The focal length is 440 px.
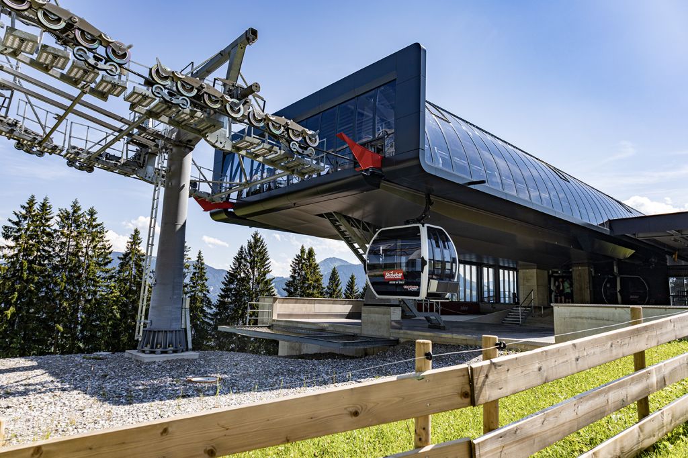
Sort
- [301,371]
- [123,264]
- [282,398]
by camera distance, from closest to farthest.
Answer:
[282,398], [301,371], [123,264]

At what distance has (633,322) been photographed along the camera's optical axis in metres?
5.17

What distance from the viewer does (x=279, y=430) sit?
205cm

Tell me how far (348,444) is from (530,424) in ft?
9.59

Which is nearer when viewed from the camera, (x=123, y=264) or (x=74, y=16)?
(x=74, y=16)

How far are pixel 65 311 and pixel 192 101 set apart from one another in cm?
4468

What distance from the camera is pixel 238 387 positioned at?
10.4 meters

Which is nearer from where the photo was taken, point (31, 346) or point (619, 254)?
point (619, 254)

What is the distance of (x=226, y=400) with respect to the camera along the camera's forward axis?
28.9ft

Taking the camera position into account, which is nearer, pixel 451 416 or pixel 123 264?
pixel 451 416

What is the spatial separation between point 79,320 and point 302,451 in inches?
1988

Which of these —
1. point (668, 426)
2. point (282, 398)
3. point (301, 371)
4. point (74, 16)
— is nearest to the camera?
point (282, 398)

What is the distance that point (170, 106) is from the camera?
1054 cm

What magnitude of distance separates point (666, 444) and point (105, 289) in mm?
55895

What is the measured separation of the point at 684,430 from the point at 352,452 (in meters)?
3.66

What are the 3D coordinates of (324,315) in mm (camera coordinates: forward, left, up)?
(27250, 1225, -5334)

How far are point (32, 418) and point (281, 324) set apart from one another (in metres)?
15.1

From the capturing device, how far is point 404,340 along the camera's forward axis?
1750 cm

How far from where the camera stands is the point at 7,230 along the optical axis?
4597 centimetres

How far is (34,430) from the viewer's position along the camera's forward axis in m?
7.17

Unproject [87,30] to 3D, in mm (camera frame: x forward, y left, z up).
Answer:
(9180, 5349, 4132)

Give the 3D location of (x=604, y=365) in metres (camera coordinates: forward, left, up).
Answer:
(9.44, -5.57, -2.93)

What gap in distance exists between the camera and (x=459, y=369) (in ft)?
8.64
